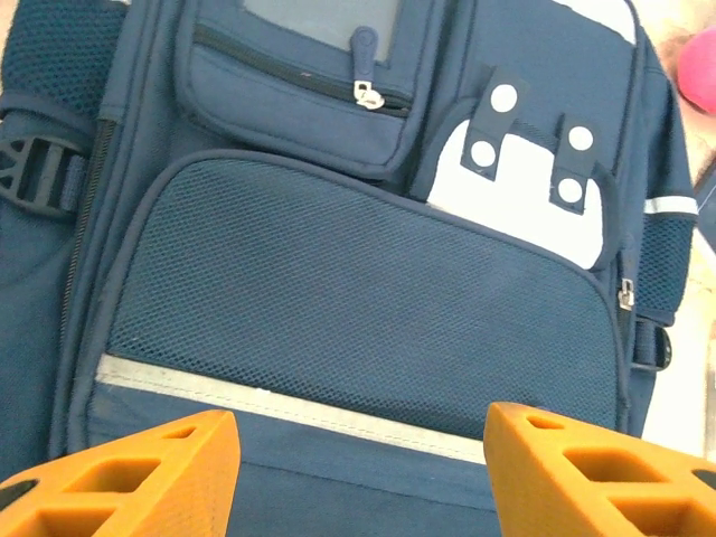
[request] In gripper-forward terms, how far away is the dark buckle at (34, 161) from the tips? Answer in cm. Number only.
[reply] 10.3
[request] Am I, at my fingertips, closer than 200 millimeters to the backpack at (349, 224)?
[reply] Yes.
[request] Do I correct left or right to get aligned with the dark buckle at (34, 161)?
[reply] left
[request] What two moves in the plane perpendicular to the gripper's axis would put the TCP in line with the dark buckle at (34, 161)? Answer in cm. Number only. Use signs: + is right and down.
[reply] (-13.1, -3.4)
